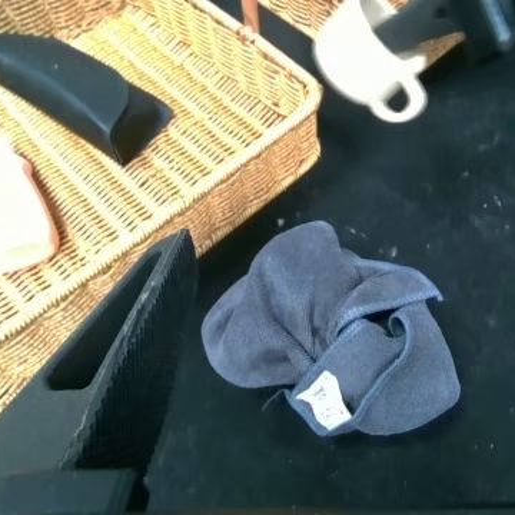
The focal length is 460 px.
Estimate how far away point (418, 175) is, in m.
0.391
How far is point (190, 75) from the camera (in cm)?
43.6
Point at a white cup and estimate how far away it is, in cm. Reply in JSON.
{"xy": [364, 70], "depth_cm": 25.7}
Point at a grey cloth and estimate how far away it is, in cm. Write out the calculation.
Pixel: (324, 312)
Edges: (242, 278), (454, 403)
Span in the image = √((454 − 242)² + (403 − 278)²) = 246 px
True span ≈ 14.9 cm
Depth = focal length × true span / span in the image = 460 × 14.9 / 246 = 27.9 cm
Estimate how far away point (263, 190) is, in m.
0.362
